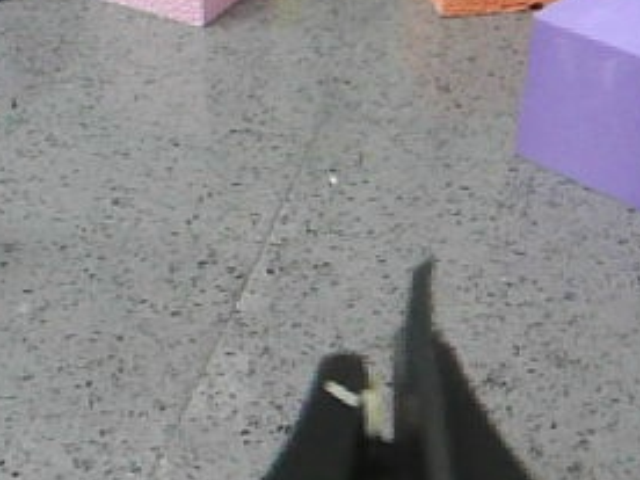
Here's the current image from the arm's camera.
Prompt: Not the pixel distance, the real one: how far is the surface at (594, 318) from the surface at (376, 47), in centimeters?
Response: 18.2 centimeters

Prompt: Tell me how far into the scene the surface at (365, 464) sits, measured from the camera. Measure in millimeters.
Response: 92 millimeters

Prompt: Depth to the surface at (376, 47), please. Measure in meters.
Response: 0.493 meters

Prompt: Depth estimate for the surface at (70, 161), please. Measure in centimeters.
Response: 42.4 centimeters

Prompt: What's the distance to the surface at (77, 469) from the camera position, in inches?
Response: 12.4 inches

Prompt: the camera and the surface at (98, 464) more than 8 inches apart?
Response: yes

